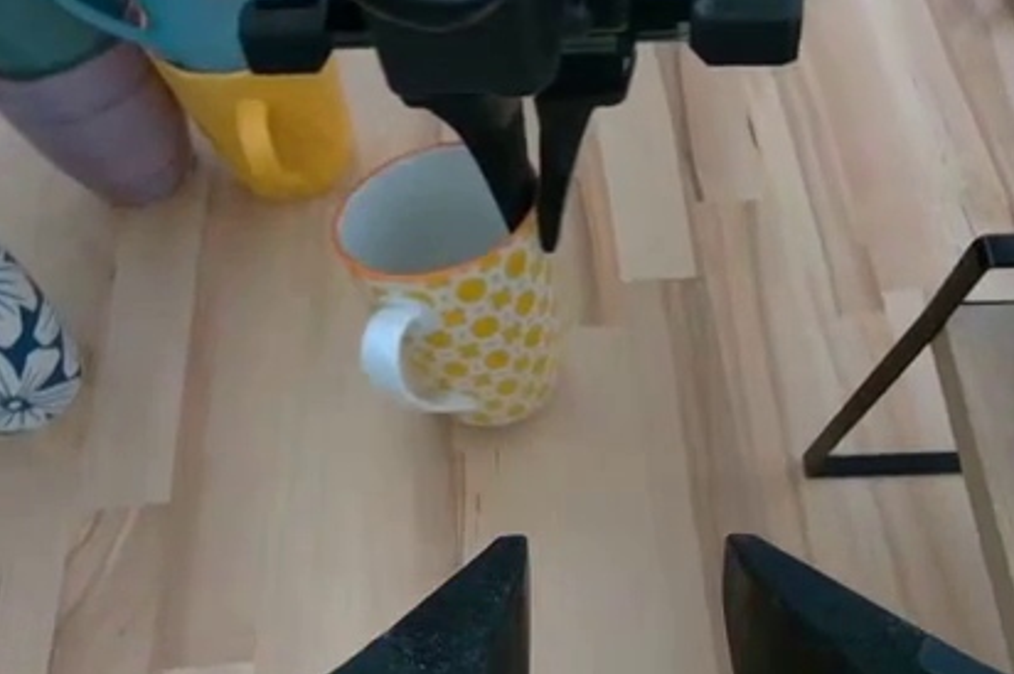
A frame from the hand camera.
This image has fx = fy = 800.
**Question:** How wide do my fingers need to spread to hold the cup located at (459, 350)? (in meters) Leave out the unit.
**Answer:** 0.072

**Question:** What is the depth value of the cup located at (459, 350)? (in meters) Leave out the unit.
**Answer:** 0.324

**Question:** Roughly how long would you say the cup located at (459, 350) is? (in meters) Leave out the unit.
**Answer:** 0.122

